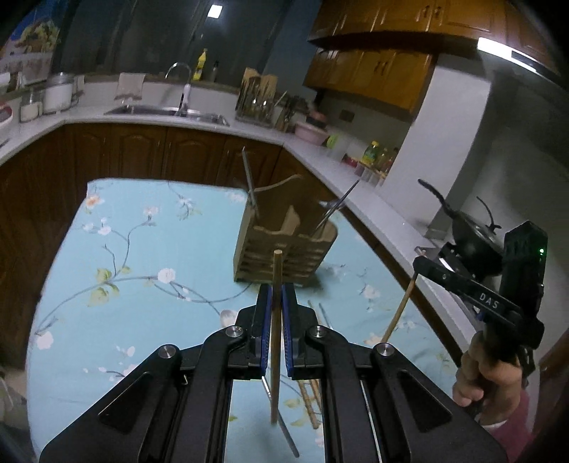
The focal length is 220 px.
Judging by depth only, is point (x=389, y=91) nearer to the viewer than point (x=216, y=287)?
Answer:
no
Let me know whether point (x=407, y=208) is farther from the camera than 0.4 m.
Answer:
yes
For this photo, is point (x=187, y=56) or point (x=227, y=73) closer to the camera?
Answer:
point (x=187, y=56)
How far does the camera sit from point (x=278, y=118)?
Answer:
~1.594 m
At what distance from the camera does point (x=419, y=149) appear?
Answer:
~0.779 m
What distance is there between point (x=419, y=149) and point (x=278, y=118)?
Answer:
~1.160 m
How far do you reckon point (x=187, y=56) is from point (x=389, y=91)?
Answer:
~1.494 m
